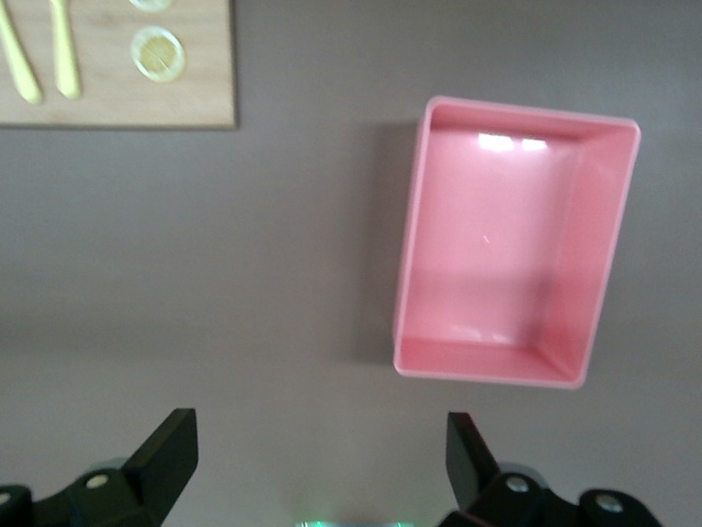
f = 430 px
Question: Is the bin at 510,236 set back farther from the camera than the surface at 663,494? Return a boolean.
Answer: False

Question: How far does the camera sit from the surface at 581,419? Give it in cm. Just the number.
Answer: 64.8

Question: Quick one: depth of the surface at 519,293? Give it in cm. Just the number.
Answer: 60.3

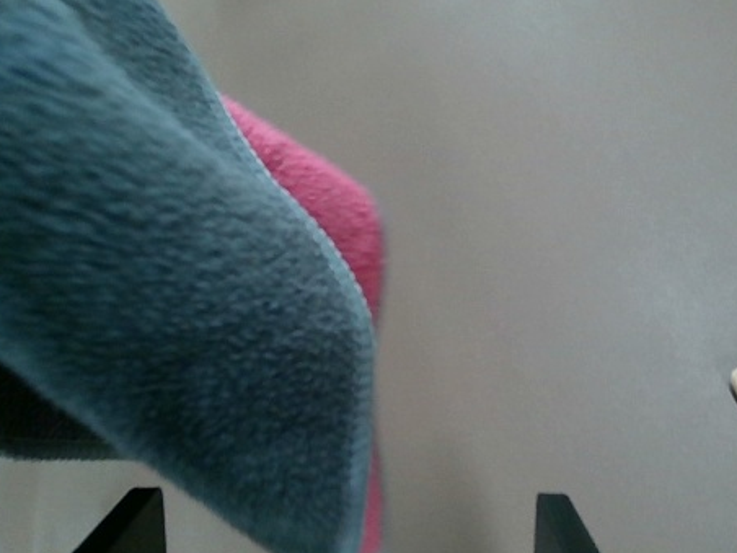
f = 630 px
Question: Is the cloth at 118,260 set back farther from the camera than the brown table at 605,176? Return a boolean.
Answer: False

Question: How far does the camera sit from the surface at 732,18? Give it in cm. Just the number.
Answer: 47.6

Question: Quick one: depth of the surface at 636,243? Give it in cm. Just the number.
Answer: 44.6

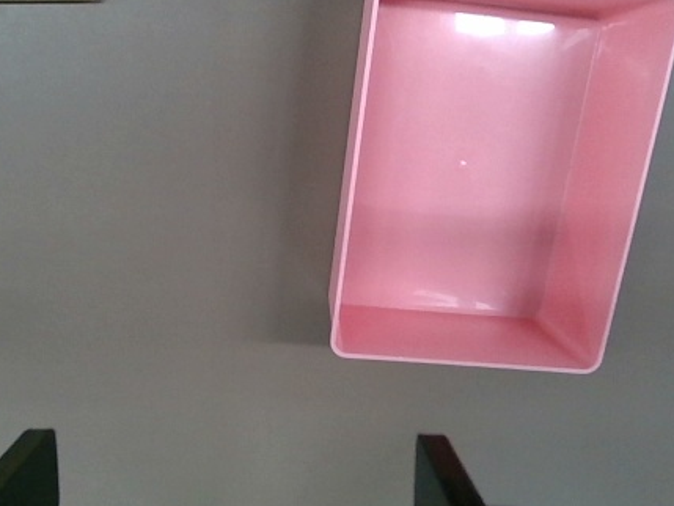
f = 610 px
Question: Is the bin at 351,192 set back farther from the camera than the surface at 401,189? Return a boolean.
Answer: False

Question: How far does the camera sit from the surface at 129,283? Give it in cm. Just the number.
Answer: 58.2

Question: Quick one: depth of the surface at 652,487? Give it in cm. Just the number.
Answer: 72.6

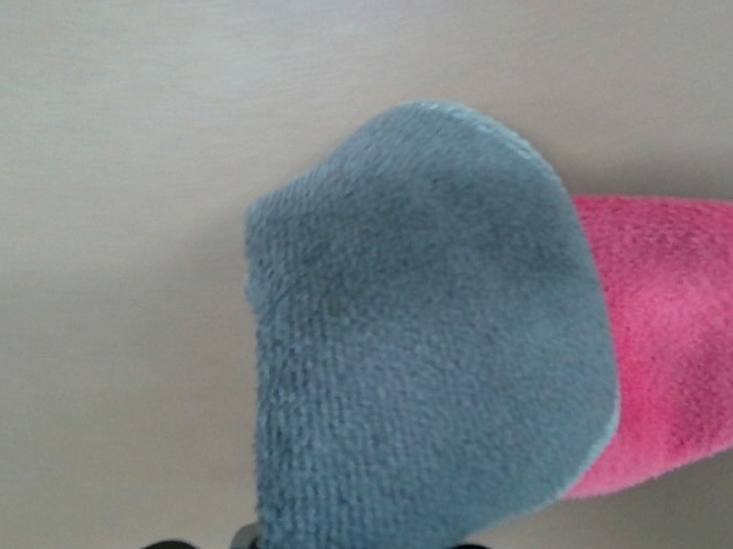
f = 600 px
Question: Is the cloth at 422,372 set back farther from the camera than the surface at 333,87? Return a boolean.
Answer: False

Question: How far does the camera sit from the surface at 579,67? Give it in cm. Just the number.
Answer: 17.2

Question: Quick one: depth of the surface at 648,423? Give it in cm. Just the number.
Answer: 15.9

